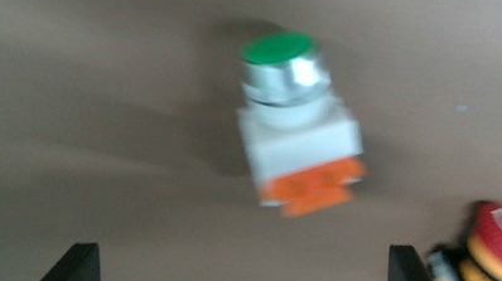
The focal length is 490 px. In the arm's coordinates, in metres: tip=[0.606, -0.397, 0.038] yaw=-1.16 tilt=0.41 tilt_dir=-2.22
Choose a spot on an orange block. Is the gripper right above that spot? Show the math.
Orange block: pixel (315, 188)
Where the gripper would land: (228, 173)
Gap right in the image ≈ 0.031 m
Gap up in the image ≈ 0.007 m, after correcting for the viewing angle (in raw pixels, the point is below the landing spot)
Image right, in the arm's axes = (cos(yaw), sin(yaw)) = (cos(-1.16), sin(-1.16)) = (0.399, -0.917)
Image up, in the arm's axes = (-sin(yaw), cos(yaw)) = (0.917, 0.399)
Move = gap right × image right + gap up × image up = 0.031 × (0.399, -0.917) + 0.007 × (0.917, 0.399) = (0.019, -0.026) m
Goal = tip + move = (0.606, -0.397) + (0.019, -0.026) = (0.625, -0.423) m
Distance to move = √(0.019² + (-0.026)²) = 0.032 m
Lined up (within 0.02 m)? 0.032 ≥ 0.02, so no
